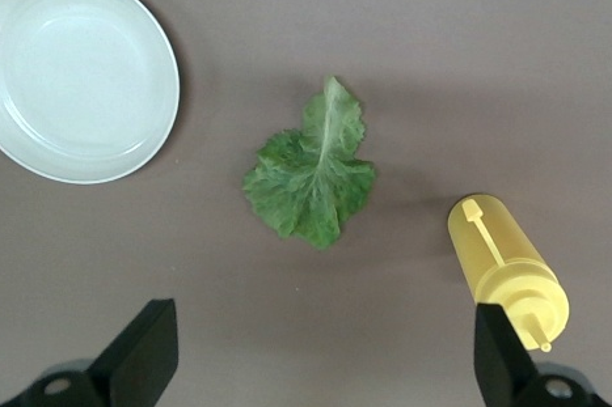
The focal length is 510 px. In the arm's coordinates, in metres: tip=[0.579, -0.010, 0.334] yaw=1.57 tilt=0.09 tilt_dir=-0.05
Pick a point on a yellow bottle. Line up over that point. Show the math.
Yellow bottle: at (509, 263)
Going straight down, the gripper lands at: (351, 125)
Offset right in the picture ≈ 0.115 m
Offset up in the picture ≈ -0.079 m
Picture right, in the arm's axes = (cos(yaw), sin(yaw)) = (cos(1.57), sin(1.57)) = (0.001, 1.000)
Picture up, in the arm's axes = (-sin(yaw), cos(yaw)) = (-1.000, 0.001)
Move = offset right * picture right + offset up * picture up = 0.115 * (0.001, 1.000) + (-0.079) * (-1.000, 0.001) = (0.079, 0.115) m
New position = tip + move = (0.579, -0.010) + (0.079, 0.115) = (0.658, 0.105) m
Distance to move = sqrt(0.079^2 + 0.115^2) = 0.140 m
Lined up already (within 0.02 m)? 0.140 >= 0.02, so no
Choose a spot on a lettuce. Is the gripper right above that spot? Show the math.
Lettuce: at (312, 172)
Going straight down, the gripper lands at: (351, 125)
Offset right in the picture ≈ -0.038 m
Offset up in the picture ≈ -0.044 m
Picture right, in the arm's axes = (cos(yaw), sin(yaw)) = (cos(1.57), sin(1.57)) = (0.001, 1.000)
Picture up, in the arm's axes = (-sin(yaw), cos(yaw)) = (-1.000, 0.001)
Move = offset right * picture right + offset up * picture up = -0.038 * (0.001, 1.000) + (-0.044) * (-1.000, 0.001) = (0.044, -0.038) m
New position = tip + move = (0.579, -0.010) + (0.044, -0.038) = (0.623, -0.048) m
Distance to move = sqrt(0.044^2 + (-0.038)^2) = 0.058 m
Lined up (within 0.02 m)? 0.058 >= 0.02, so no
